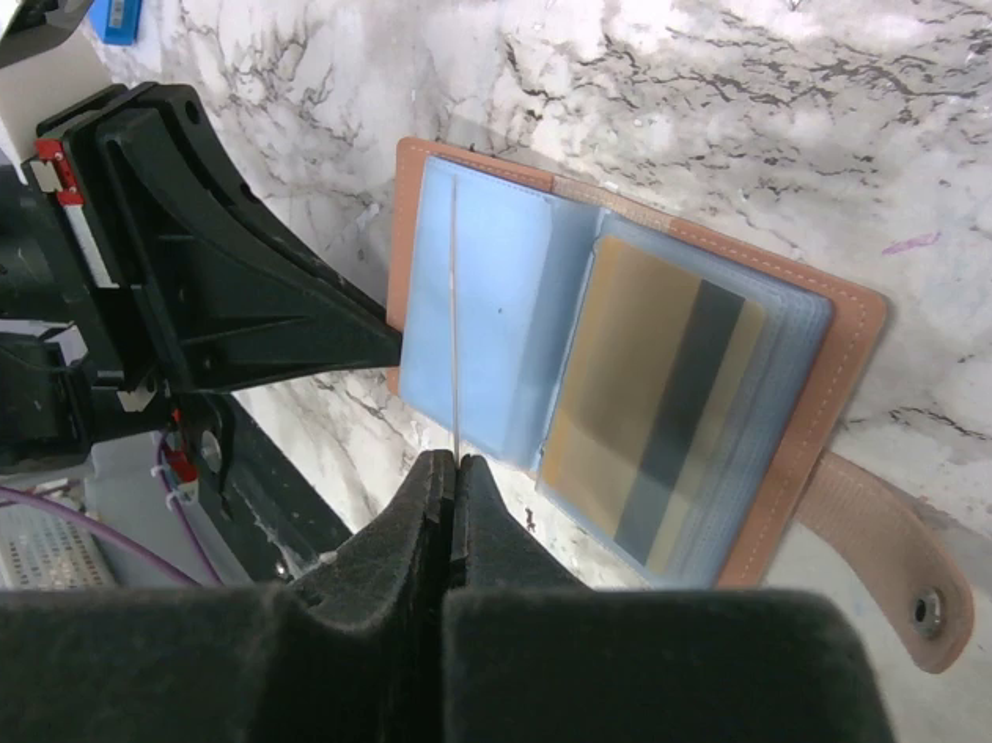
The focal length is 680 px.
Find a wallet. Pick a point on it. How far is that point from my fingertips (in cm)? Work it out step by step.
Where the fingertips would meet: at (458, 468), depth ≈ 14.9 cm
Wallet: at (643, 373), depth ≈ 18.9 cm
Ahead = object depth − fingertip depth = 18.9 − 14.9 = 4.0 cm
Right of the fingertips ≈ 5.0 cm
Down from the fingertips ≈ -2.1 cm
Straight-line distance = √(ahead² + right² + down²) = √(4.0² + 5.0² + (-2.1)²) = 6.7 cm
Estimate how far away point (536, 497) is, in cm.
24.9
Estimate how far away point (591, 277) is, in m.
0.200
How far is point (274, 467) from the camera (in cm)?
42.0
